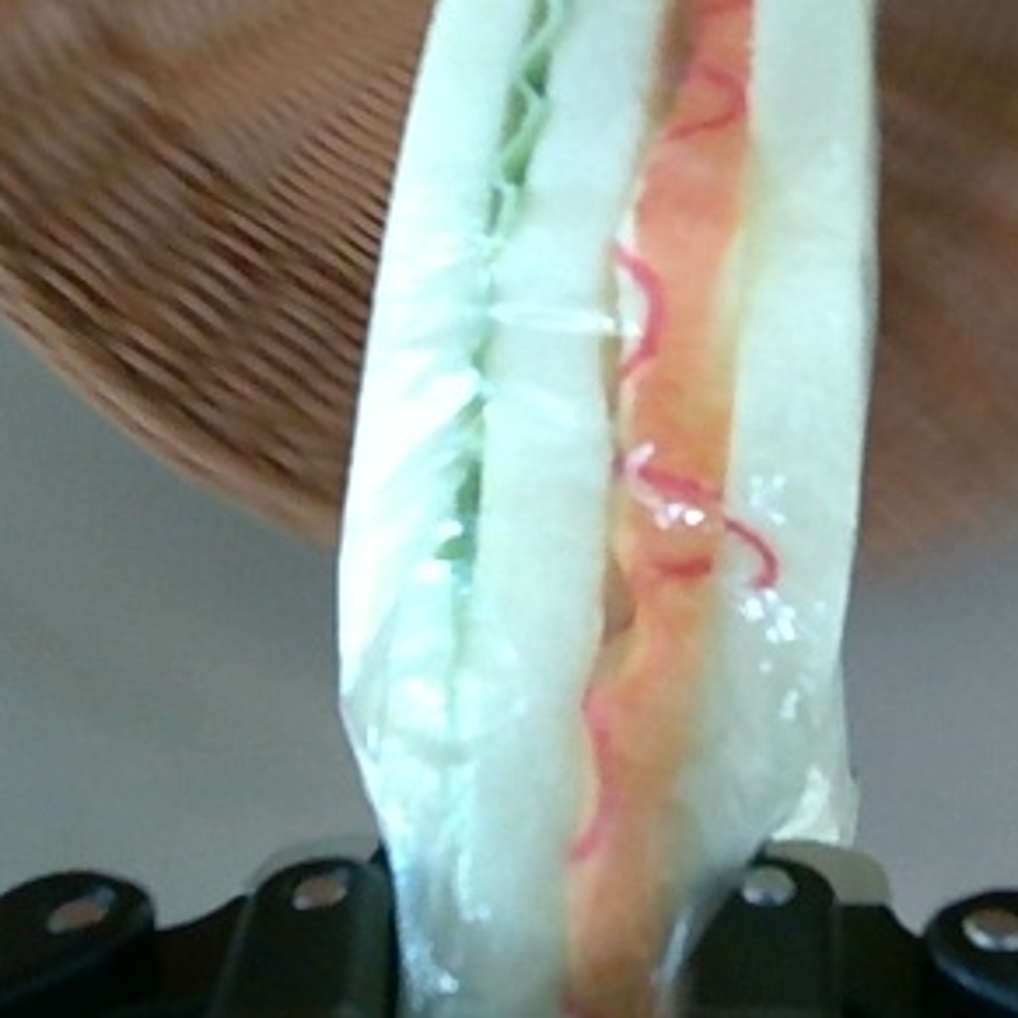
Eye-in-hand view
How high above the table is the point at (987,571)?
0.0 cm

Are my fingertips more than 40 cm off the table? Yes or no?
No

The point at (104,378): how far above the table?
5.2 cm

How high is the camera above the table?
28.7 cm

